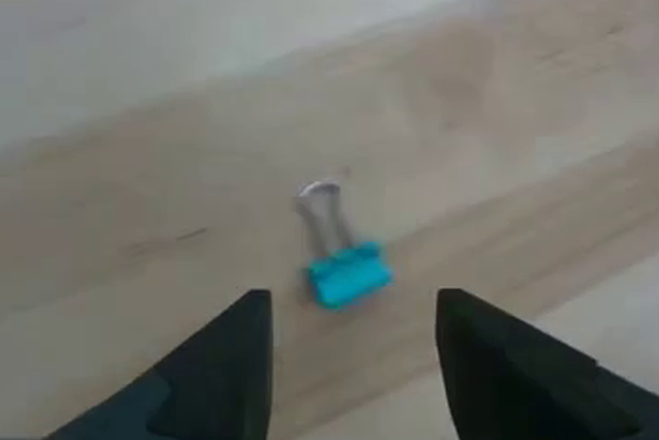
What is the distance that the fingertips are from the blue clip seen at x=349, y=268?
17 millimetres
